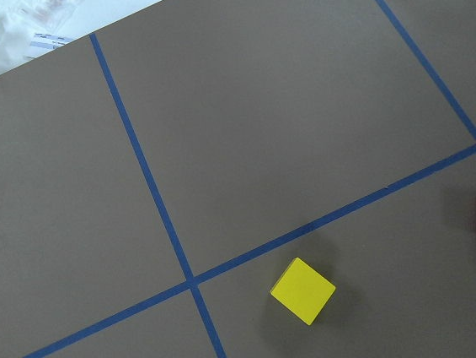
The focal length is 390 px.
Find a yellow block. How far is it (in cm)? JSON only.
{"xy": [302, 290], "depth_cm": 42.2}
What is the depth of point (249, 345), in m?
0.457
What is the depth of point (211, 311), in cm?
47.2
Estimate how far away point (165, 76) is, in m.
0.569
